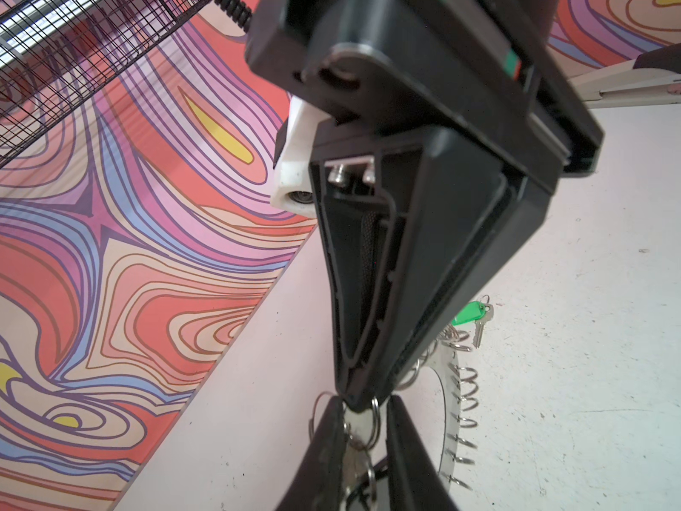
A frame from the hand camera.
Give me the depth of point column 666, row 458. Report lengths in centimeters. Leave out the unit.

20.0

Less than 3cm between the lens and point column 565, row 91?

No.

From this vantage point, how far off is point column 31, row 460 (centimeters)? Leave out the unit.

46.2

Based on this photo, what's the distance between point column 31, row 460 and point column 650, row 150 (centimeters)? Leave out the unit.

93.9

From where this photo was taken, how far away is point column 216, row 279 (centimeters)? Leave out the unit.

57.8

